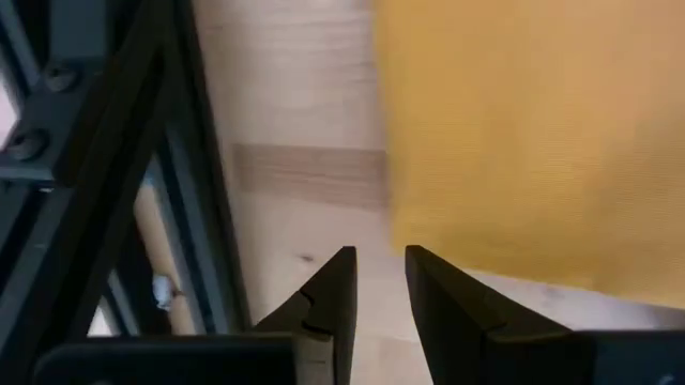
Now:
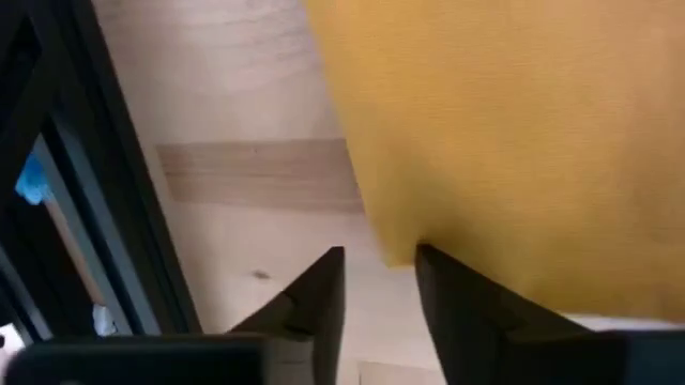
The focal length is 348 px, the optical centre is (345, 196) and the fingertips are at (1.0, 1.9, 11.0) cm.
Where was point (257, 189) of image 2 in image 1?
[312, 186]
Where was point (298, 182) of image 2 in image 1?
[346, 183]
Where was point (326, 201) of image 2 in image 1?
[366, 200]
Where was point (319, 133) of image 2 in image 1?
[370, 145]
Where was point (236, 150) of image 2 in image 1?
[299, 153]
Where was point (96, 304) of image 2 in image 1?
[157, 273]
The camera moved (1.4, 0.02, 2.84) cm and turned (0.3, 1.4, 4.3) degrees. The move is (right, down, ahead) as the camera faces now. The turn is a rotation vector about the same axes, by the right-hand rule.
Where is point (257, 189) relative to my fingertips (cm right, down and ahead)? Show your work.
Match in image 1: (312, 186)
Lens distortion: small
Without the rotation = (312, 186) rotated by (-0.3, -1.4, -4.3) degrees = (303, 191)
Disparity in x = 303 - 257 = 46 px
Pixels from centre = 303 - 345 = -42 px
Depth = (focal length * move right - pixels from centre * move ahead) / disparity = (348 * 1.4 - (-42) * 2.84) / 46 = (487.2 - (-119.28)) / 46 = 606.48 / 46 = 13.2 cm
Right of the camera = (x - centre x) * depth / focal length = (257 - 345) * 13.2 / 348 = -3.3 cm
Down from the camera = (y - centre y) * depth / focal length = (189 - 196) * 13.2 / 348 = -0.3 cm
From the fingertips = (right, down, depth) - fingertips = (-3.3, -0.3, 13.2) - (1.0, 1.9, 11.0) = (-4.3, -2.2, 2.2) cm
Would closing now pinch that exact spot? no
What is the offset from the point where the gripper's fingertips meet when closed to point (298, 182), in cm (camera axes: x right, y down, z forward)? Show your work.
Match in image 1: (346, 183)
Lens distortion: small
Without the rotation = (346, 183) rotated by (-0.3, -1.4, -4.3) degrees = (337, 185)
Disparity in x = 337 - 298 = 39 px
Pixels from centre = 337 - 345 = -8 px
Depth = (focal length * move right - pixels from centre * move ahead) / disparity = (348 * 1.4 - (-8) * 2.84) / 39 = (487.2 - (-22.72)) / 39 = 509.92 / 39 = 13.1 cm
Right of the camera = (x - centre x) * depth / focal length = (298 - 345) * 13.1 / 348 = -1.8 cm
Down from the camera = (y - centre y) * depth / focal length = (182 - 196) * 13.1 / 348 = -0.5 cm
From the fingertips = (right, down, depth) - fingertips = (-1.8, -0.5, 13.1) - (1.0, 1.9, 11.0) = (-2.8, -2.4, 2.1) cm
Would closing now pinch that exact spot? no
